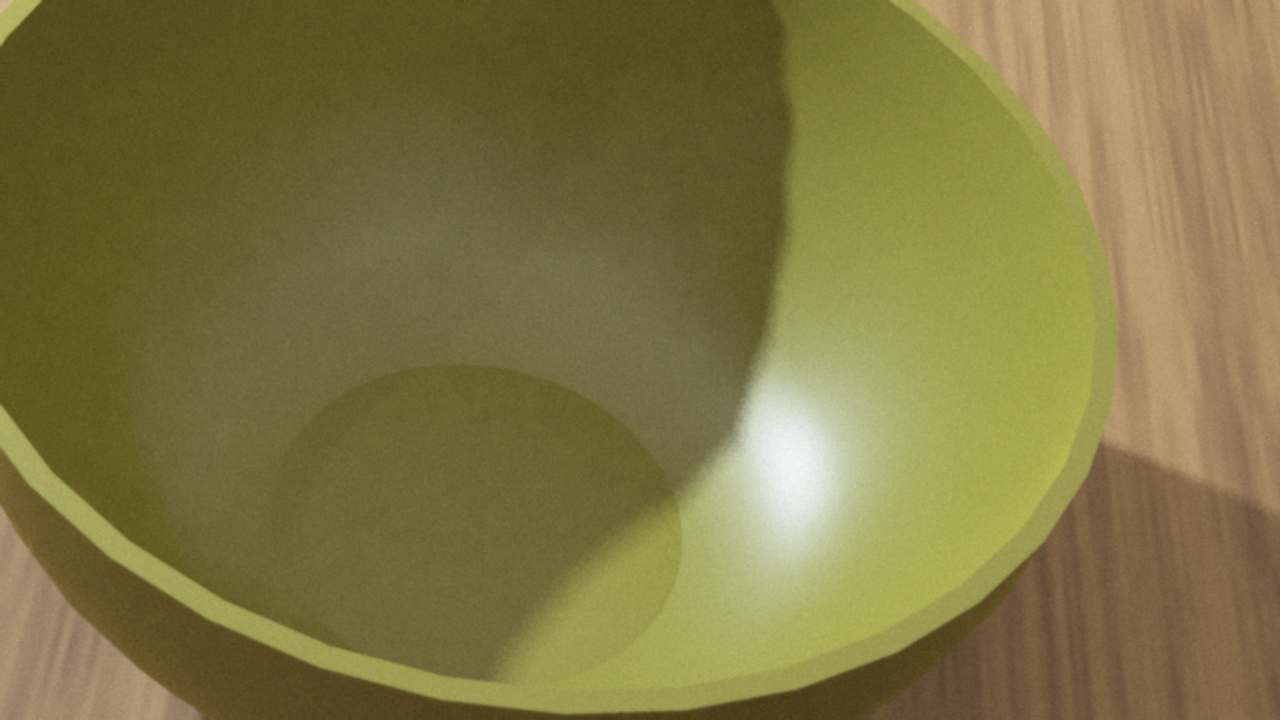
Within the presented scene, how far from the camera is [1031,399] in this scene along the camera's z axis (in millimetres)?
332

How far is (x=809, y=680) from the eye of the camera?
0.270 m

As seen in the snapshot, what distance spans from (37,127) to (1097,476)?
0.568 ft

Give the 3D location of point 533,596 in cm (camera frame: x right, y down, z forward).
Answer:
(-1.5, 3.4, 35.0)

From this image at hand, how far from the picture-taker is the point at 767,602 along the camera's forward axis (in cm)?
35.1

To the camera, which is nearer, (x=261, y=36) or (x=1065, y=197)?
(x=1065, y=197)

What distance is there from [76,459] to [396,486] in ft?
0.165

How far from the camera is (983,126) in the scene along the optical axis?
34.8 centimetres

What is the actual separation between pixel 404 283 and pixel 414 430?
0.027 metres

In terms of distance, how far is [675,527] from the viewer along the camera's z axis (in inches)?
14.30

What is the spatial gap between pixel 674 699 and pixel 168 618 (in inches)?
2.21

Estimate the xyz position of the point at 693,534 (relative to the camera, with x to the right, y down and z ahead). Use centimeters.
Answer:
(0.8, 2.6, 36.2)

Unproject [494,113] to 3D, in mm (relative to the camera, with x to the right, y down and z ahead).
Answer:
(-23, -39, 382)

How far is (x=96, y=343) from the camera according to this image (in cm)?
34.4

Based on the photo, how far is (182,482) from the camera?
348 mm

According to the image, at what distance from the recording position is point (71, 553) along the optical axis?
0.897 ft

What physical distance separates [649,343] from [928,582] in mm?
73

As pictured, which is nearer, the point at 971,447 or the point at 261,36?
the point at 971,447

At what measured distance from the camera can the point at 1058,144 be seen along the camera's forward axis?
0.445 m

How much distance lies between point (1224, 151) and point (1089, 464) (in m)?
0.169
